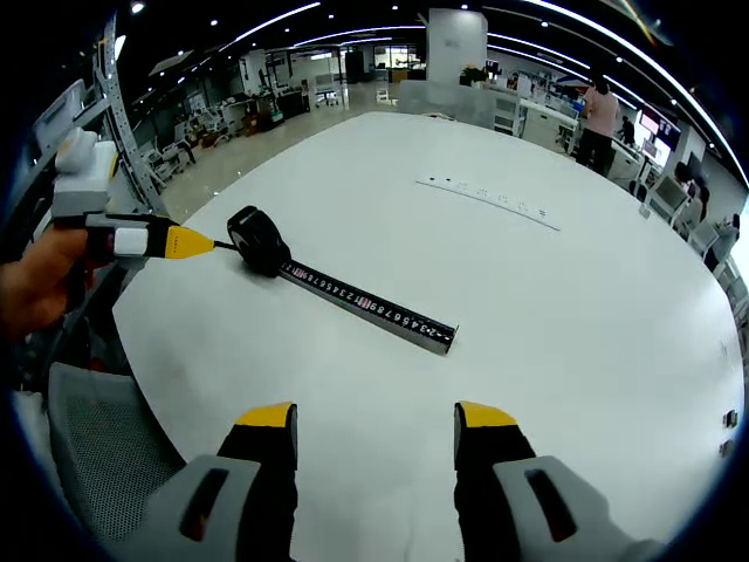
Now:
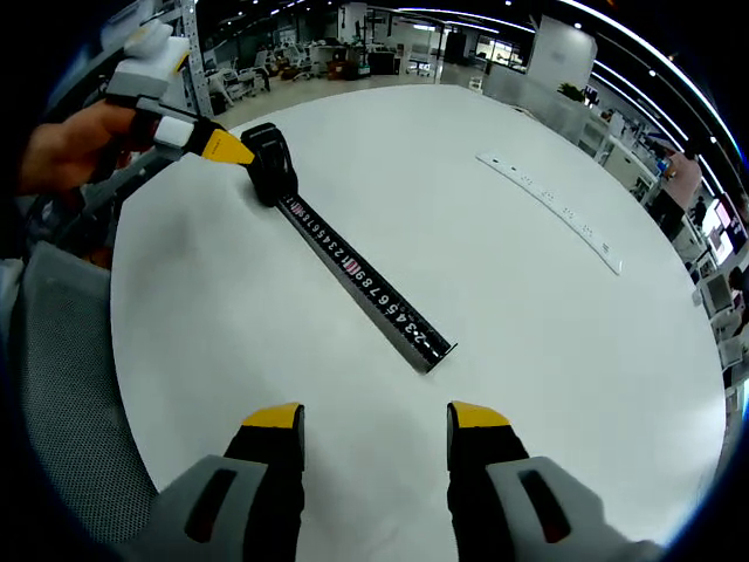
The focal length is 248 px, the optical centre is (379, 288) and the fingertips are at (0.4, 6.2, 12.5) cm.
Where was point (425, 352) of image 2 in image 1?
[440, 340]
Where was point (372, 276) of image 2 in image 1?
[383, 304]
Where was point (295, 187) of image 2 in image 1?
[289, 255]
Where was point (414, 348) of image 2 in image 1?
[432, 340]
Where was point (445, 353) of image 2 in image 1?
[453, 334]
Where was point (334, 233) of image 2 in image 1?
[339, 282]
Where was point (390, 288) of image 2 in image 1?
[398, 307]
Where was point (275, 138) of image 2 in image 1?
[263, 219]
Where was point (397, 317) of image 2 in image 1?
[411, 325]
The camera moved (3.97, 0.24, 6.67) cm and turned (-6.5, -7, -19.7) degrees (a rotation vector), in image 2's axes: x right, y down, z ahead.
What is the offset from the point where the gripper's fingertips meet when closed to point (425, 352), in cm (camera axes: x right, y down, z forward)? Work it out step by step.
Same point in image 1: (440, 340)
Lens distortion: small
Without the rotation = (440, 340) rotated by (6.5, 7, 19.7) degrees = (454, 336)
Disparity in x = 454 - 425 = 29 px
Pixels from centre = 454 - 379 = 75 px
Depth = (focal length * move right - pixels from centre * move ahead) / disparity = (248 * 3.97 - 75 * 6.67) / 29 = (984.56 - 500.25) / 29 = 484.31 / 29 = 16.7 cm
Right of the camera ≈ 3.2 cm
Down from the camera ≈ 4.5 cm
From the fingertips = (right, down, depth) - fingertips = (3.2, 4.5, 16.7) - (0.4, 6.2, 12.5) = (2.8, -1.7, 4.2) cm
Between the fingers? no
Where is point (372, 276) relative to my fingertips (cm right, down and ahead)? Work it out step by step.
Same point in image 1: (383, 304)
Lens distortion: small
Without the rotation = (383, 304) rotated by (6.5, 7, 19.7) degrees = (412, 282)
Disparity in x = 412 - 372 = 40 px
Pixels from centre = 412 - 379 = 33 px
Depth = (focal length * move right - pixels from centre * move ahead) / disparity = (248 * 3.97 - 33 * 6.67) / 40 = (984.56 - 220.11) / 40 = 764.45 / 40 = 19.1 cm
Right of the camera = (x - centre x) * depth / focal length = (372 - 379) * 19.1 / 248 = -0.5 cm
Down from the camera = (y - centre y) * depth / focal length = (276 - 288) * 19.1 / 248 = -0.9 cm
From the fingertips = (right, down, depth) - fingertips = (-0.5, -0.9, 19.1) - (0.4, 6.2, 12.5) = (-0.9, -7.1, 6.6) cm
Between the fingers? no
